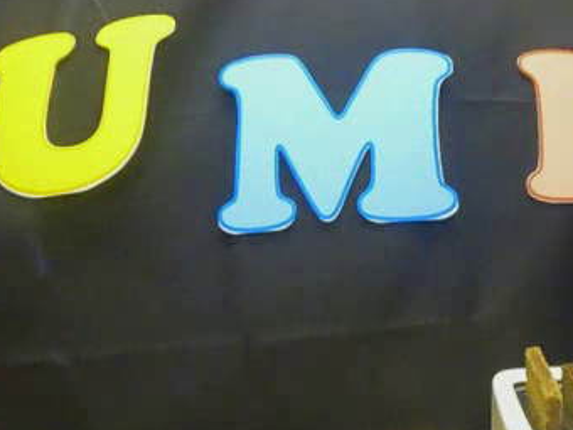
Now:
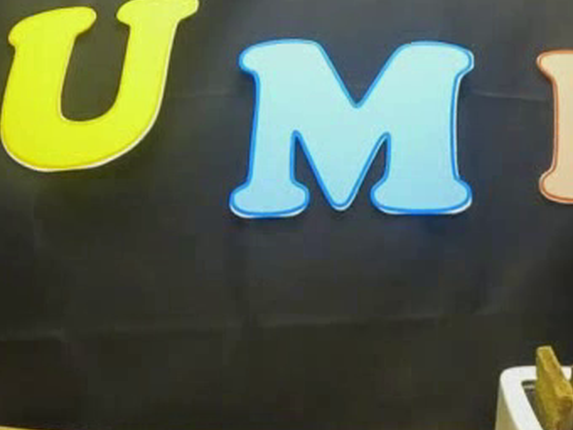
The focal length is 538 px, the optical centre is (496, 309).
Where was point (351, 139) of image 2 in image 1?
[335, 150]
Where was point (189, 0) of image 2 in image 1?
[166, 21]
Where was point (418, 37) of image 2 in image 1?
[396, 45]
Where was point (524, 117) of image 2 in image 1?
[508, 119]
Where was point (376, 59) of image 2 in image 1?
[355, 69]
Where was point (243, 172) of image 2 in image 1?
[229, 189]
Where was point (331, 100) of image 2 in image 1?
[312, 112]
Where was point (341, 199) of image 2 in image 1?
[328, 211]
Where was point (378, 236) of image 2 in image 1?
[367, 246]
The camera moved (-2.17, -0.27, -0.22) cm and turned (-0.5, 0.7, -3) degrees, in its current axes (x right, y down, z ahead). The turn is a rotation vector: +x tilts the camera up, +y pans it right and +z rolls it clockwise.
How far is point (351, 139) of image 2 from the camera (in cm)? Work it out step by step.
Match in image 1: (335, 150)
Lens distortion: too large to triangulate
Depth by eye ≈ 79.1 cm
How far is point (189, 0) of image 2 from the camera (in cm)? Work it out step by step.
Match in image 1: (166, 21)
Lens distortion: too large to triangulate
Depth by eye ≈ 63.0 cm
